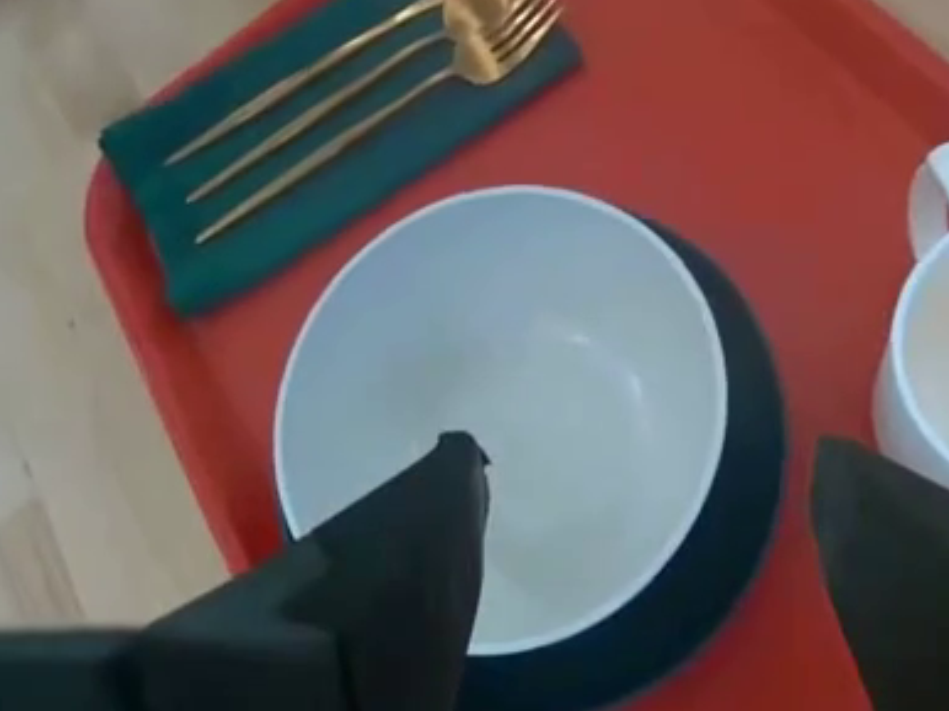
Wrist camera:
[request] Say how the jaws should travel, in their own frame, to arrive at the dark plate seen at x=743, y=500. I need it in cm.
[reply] Right by 4.2 centimetres / down by 8.0 centimetres / forward by 12.8 centimetres
